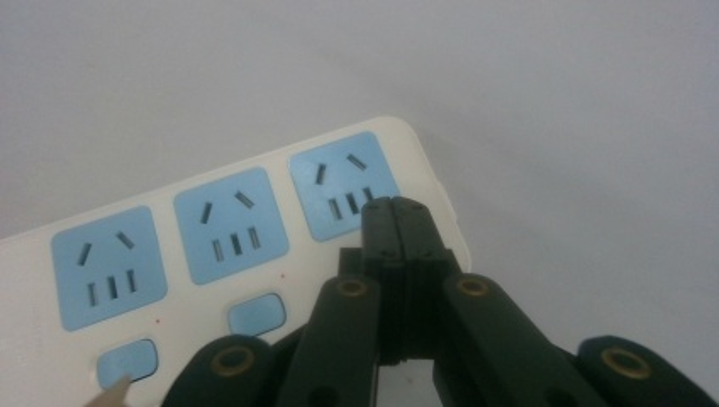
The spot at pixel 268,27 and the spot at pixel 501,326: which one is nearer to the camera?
the spot at pixel 501,326
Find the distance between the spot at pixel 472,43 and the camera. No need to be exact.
18 cm
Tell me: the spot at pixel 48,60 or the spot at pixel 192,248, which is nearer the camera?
the spot at pixel 192,248
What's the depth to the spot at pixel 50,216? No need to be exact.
16 cm
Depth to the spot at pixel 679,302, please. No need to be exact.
15 cm
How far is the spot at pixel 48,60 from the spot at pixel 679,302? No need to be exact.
30 cm
